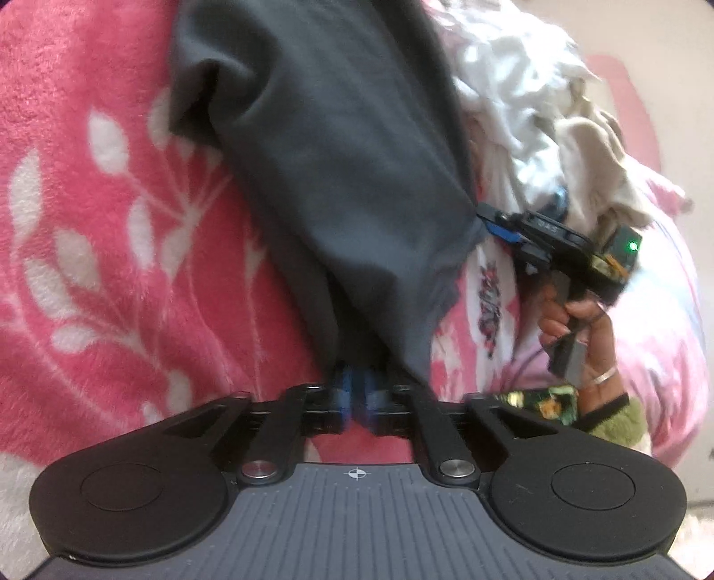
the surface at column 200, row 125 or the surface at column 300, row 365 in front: the surface at column 200, row 125
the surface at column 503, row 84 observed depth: 0.327 metres
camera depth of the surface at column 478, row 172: 0.383 metres
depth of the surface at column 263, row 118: 0.099 metres
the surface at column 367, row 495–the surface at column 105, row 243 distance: 0.093 metres
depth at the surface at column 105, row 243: 0.073 metres
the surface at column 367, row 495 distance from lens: 0.056 metres
